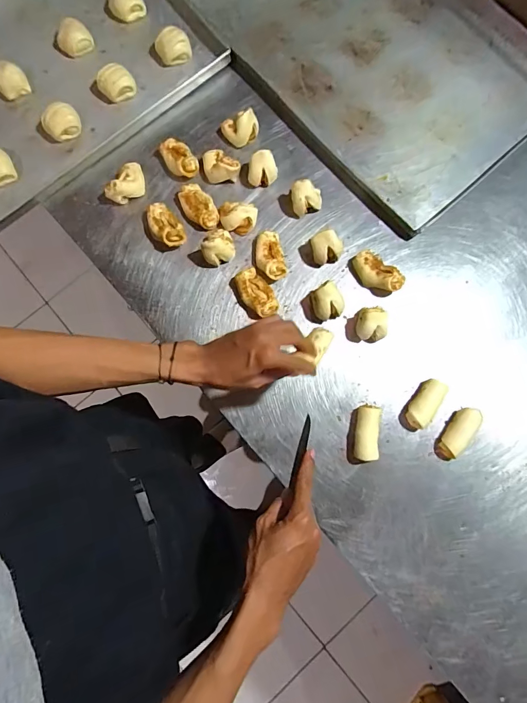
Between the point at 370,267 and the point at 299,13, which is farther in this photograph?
the point at 299,13

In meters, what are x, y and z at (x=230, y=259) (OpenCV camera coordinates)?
(-0.057, -0.162, 0.663)

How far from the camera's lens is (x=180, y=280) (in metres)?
0.660

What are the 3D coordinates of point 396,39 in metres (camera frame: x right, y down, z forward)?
(0.267, -0.625, 0.761)

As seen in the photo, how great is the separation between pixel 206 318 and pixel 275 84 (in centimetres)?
47.1

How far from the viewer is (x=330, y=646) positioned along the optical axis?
126.6 cm

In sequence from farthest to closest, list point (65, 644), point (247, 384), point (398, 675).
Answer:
point (398, 675)
point (247, 384)
point (65, 644)

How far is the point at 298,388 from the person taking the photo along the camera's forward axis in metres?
0.620

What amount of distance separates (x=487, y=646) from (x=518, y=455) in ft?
0.927

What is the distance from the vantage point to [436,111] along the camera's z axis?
73.2cm

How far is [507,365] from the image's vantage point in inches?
25.18

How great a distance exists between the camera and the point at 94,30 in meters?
0.760

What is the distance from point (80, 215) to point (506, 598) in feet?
3.042

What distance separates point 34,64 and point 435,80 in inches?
31.02

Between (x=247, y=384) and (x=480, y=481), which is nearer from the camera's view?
(x=247, y=384)

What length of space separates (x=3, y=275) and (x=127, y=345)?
1335 millimetres

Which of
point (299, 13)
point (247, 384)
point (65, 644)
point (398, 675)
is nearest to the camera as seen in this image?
point (65, 644)

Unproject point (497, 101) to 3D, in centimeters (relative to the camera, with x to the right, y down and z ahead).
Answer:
(45.1, -48.2, 73.1)

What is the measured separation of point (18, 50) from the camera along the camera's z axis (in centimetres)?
74.5

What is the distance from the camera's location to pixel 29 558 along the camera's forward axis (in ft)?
0.828

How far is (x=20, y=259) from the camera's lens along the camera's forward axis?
1439 mm

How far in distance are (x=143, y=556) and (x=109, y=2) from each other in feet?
3.236

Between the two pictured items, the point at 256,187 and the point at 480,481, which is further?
the point at 256,187
